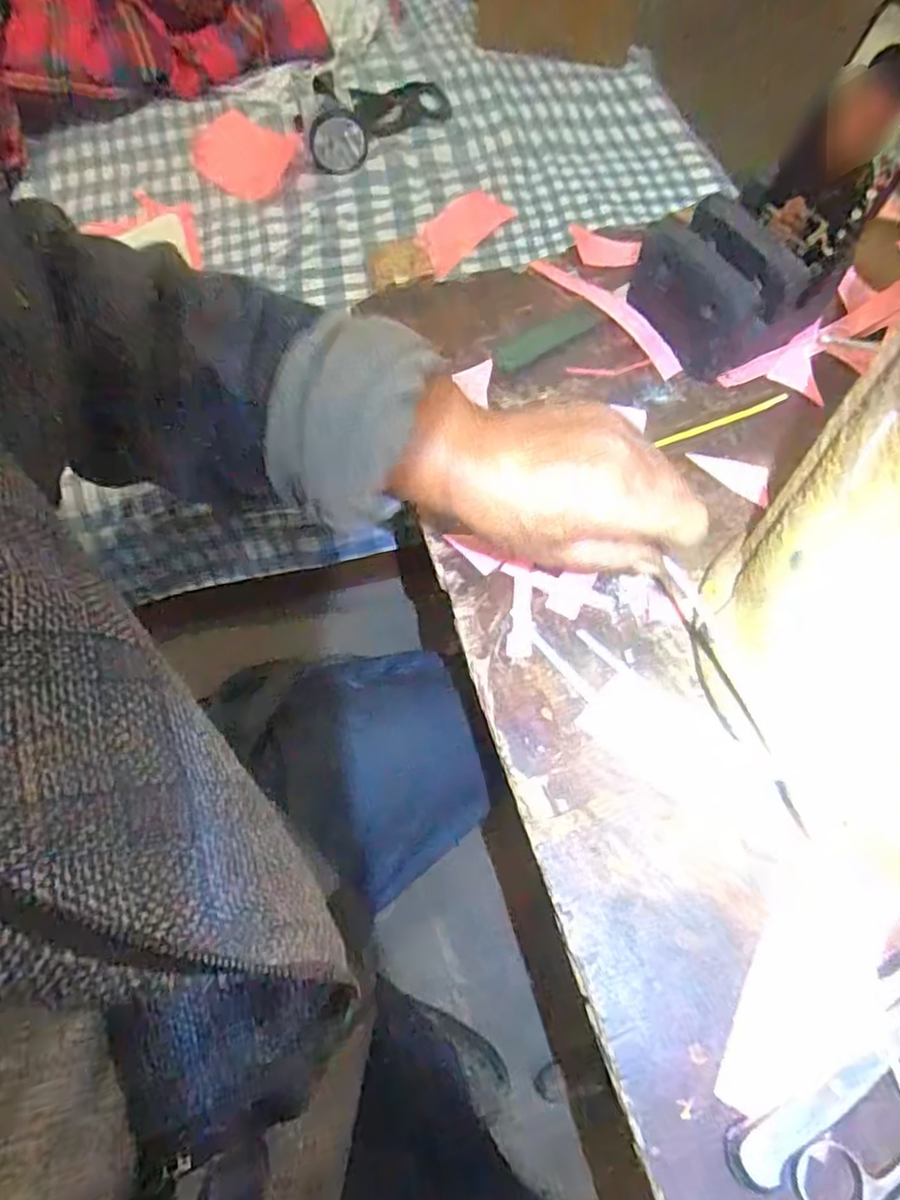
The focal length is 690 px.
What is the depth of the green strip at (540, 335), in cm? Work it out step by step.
Edge pixels: (494, 367), (596, 311)
Real size ≈ 9.4 cm
Apparent size = √((596 - 494)² + (367 - 311)²) = 116 px
Distance = focal length × real size / apparent size = 690 × 9.4 / 116 = 55.9 cm
